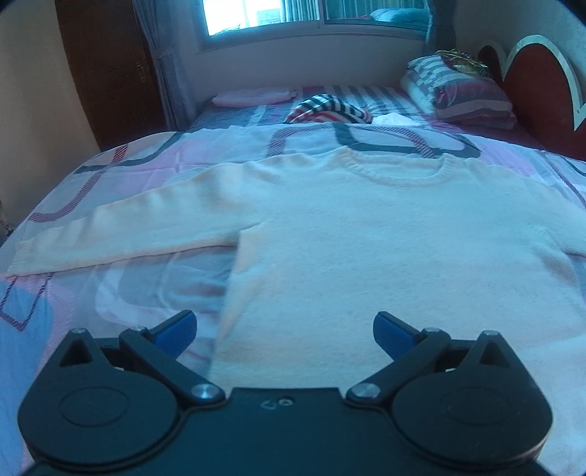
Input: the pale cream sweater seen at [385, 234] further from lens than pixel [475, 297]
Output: Yes
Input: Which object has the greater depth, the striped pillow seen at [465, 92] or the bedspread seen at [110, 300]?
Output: The striped pillow
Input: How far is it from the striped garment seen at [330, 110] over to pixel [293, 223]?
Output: 71.3 cm
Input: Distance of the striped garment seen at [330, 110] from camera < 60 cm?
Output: No
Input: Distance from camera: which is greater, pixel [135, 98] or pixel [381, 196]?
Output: Pixel [135, 98]
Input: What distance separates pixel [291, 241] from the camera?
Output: 25.0 cm
